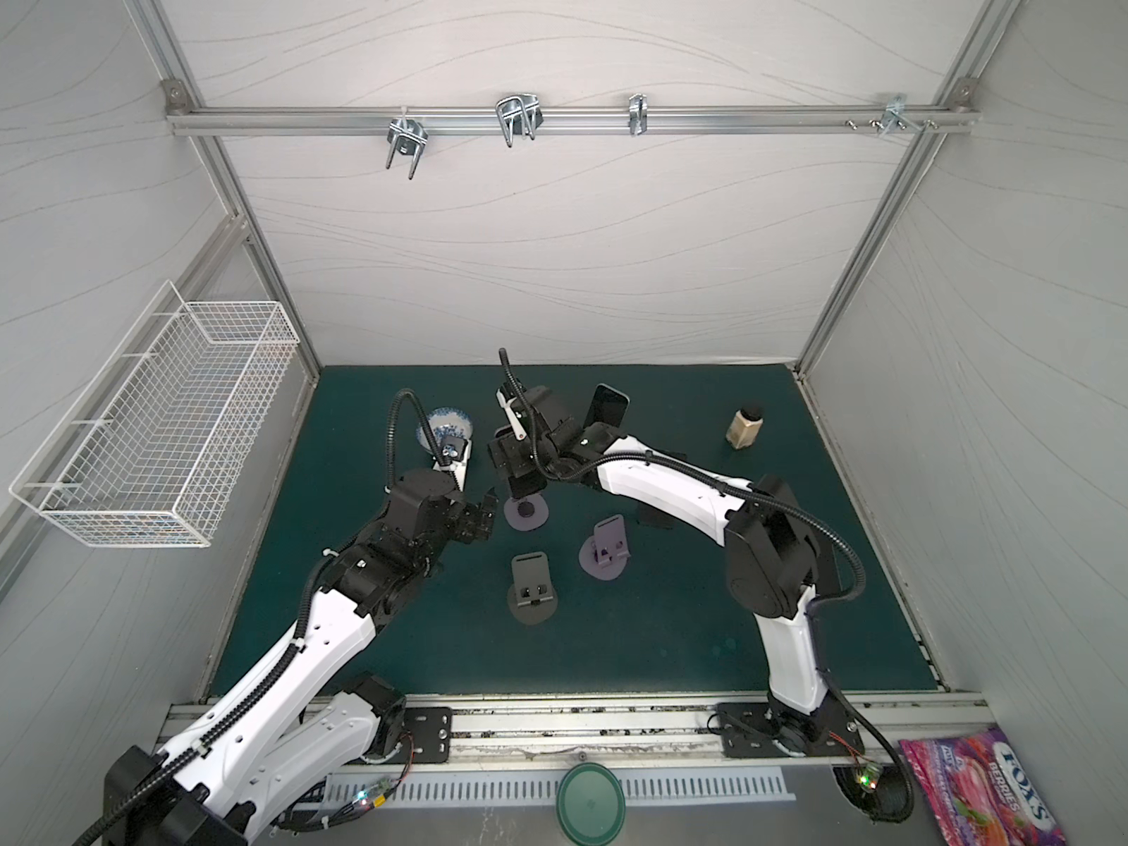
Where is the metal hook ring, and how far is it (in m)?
(636, 121), 0.797 m
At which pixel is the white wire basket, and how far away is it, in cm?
(153, 451), 69.4 cm
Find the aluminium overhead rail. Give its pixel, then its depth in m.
(551, 119), 0.802 m
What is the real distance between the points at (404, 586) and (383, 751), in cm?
28.6
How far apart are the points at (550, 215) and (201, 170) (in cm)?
59.9
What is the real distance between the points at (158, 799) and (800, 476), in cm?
107.0
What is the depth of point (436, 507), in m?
0.573
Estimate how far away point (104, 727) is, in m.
0.658
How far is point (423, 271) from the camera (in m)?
1.057
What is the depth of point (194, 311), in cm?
78.3
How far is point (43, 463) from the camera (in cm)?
58.2
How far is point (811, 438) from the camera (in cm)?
112.4
